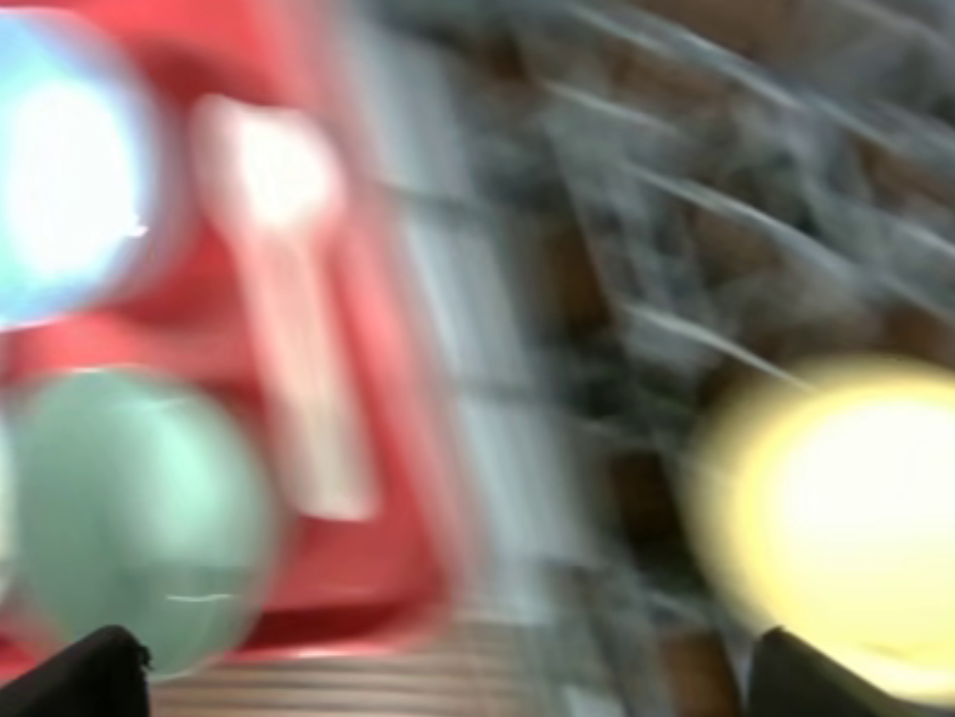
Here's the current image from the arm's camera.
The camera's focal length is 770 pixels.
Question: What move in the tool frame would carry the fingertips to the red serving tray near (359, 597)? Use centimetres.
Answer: Left: 3.4cm; down: 13.1cm; forward: 16.8cm.

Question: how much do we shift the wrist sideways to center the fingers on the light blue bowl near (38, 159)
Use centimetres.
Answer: Left: 17.7cm.

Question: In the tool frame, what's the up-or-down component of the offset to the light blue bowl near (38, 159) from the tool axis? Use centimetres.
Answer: Up: 2.3cm.

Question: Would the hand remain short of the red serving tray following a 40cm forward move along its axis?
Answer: No.

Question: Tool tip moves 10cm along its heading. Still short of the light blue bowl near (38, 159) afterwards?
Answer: Yes.

